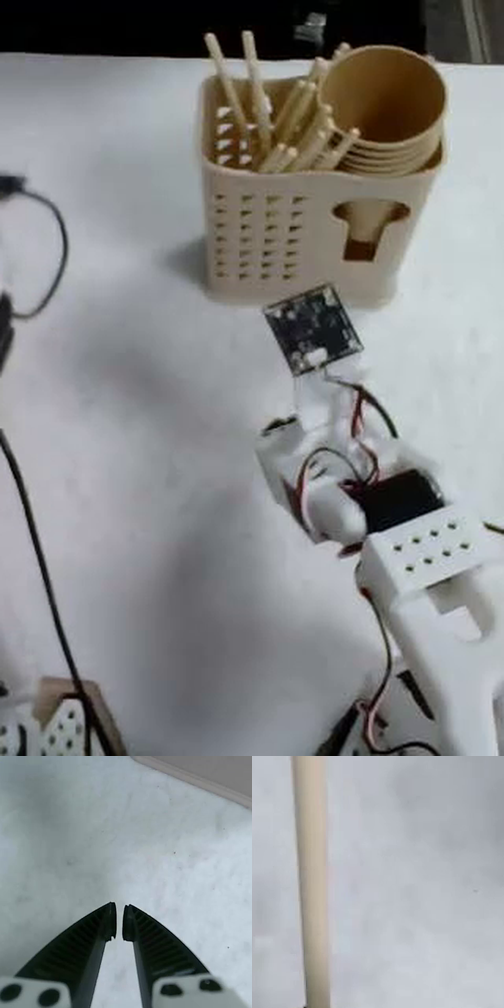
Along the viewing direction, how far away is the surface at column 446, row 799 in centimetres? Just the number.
12.5

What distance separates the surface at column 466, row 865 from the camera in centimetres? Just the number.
13.6

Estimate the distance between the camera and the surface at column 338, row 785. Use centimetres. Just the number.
12.0

